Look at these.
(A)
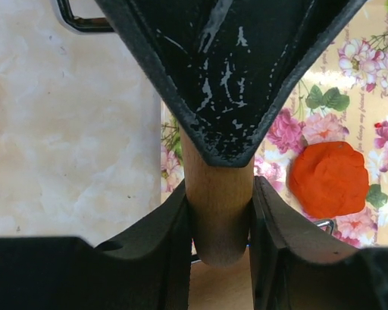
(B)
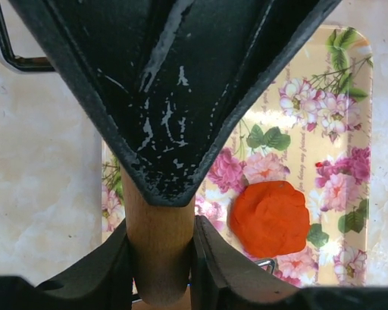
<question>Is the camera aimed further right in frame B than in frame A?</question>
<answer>yes</answer>
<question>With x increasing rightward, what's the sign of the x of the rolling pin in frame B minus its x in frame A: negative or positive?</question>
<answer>negative</answer>
